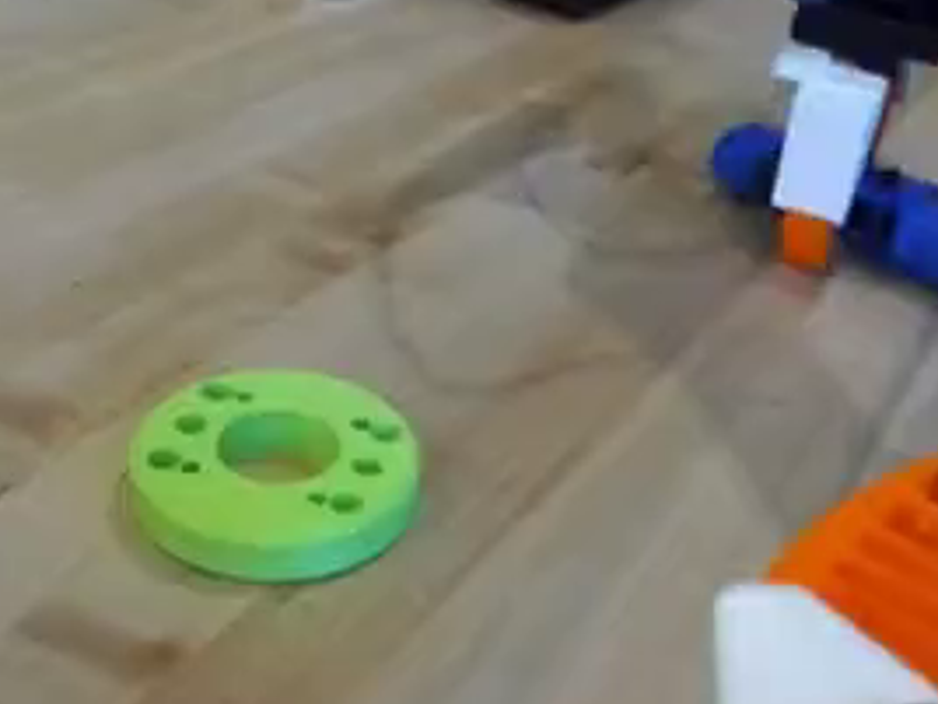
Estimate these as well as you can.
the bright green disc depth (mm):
431
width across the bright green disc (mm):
87
